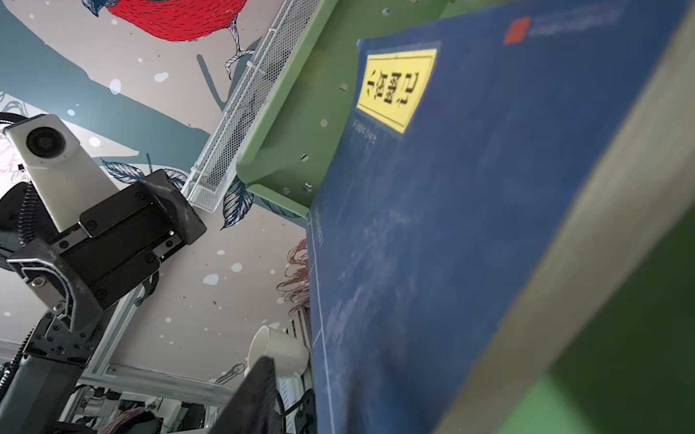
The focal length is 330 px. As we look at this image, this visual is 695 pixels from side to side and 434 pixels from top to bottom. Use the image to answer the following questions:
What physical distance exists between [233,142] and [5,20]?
1.213 feet

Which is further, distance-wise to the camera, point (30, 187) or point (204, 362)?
point (204, 362)

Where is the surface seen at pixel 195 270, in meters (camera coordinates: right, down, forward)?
(-0.339, 0.107, 0.737)

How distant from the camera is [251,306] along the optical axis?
0.819m

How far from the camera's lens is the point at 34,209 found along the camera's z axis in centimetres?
29.1

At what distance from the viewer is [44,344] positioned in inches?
13.28

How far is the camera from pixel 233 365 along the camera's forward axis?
0.880 meters

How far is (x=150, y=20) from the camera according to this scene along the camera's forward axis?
1.709 feet

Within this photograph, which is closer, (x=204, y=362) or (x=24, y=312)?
(x=24, y=312)

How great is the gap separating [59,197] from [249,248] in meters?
0.505

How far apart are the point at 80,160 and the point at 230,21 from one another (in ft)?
1.336

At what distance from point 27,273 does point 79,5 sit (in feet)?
1.607

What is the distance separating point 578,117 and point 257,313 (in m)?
0.862

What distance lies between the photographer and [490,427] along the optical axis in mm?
91

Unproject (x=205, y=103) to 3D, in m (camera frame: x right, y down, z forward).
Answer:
(-0.270, -0.203, 0.599)

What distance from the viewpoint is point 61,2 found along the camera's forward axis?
480mm

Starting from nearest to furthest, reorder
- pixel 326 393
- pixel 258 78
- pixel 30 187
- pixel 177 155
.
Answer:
1. pixel 326 393
2. pixel 30 187
3. pixel 258 78
4. pixel 177 155

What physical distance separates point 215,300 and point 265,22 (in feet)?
1.907

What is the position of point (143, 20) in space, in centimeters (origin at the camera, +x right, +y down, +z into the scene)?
(-34.4, -31.1, 51.7)

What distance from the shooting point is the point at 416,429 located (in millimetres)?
84

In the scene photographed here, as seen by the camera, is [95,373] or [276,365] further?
[95,373]

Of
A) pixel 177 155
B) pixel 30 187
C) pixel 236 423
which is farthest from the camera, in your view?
pixel 177 155

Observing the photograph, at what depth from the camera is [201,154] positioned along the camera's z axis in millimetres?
624
